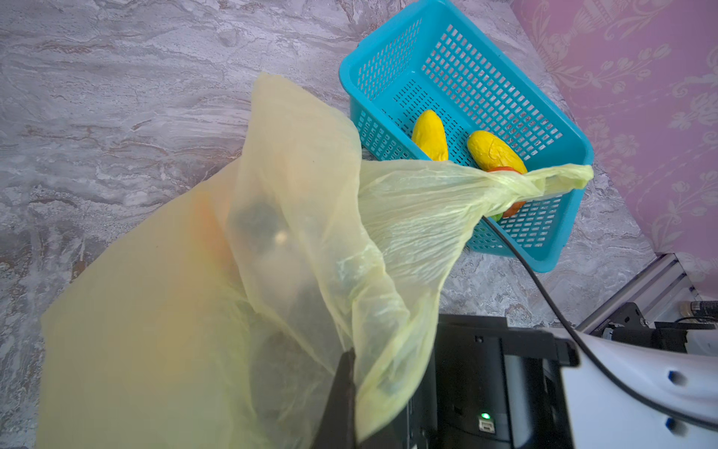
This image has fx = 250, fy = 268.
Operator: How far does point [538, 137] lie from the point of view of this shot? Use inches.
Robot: Somewhere near 17.0 inches.
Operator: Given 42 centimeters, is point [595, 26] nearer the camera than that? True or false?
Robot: false
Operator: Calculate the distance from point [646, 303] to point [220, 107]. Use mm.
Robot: It's about 828 millimeters.
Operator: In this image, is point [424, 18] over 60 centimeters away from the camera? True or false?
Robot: false
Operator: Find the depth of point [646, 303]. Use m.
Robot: It's about 0.492 meters away.
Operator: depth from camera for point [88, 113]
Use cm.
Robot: 30.4 centimeters.
